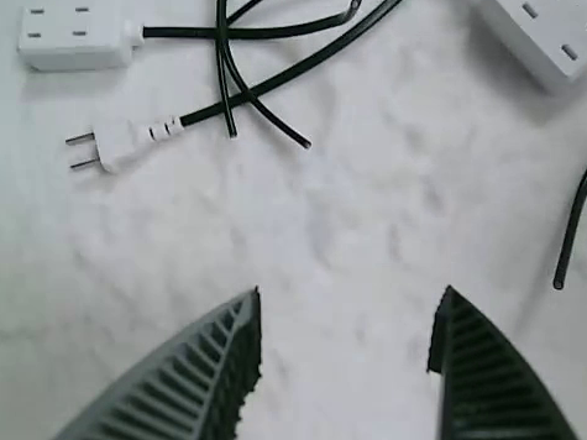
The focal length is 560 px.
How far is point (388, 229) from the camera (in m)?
0.23
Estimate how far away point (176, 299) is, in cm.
23.9
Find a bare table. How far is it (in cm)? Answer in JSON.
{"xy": [393, 218], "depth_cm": 22.8}
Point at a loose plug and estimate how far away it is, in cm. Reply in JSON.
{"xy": [109, 145], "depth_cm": 24.8}
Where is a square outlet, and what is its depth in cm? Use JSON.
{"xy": [549, 24], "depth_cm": 21.0}
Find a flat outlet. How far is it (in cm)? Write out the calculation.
Position in the image: (72, 38)
Opposite edges: (18, 38), (128, 34)
Apparent span = sqrt((128 - 18)**2 + (38 - 34)**2) = 110 px
Physical span ~ 5.0 cm
Depth = focal length * physical span / apparent span = 560 * 5.0 / 110 = 25.5 cm
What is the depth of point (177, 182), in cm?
25.0
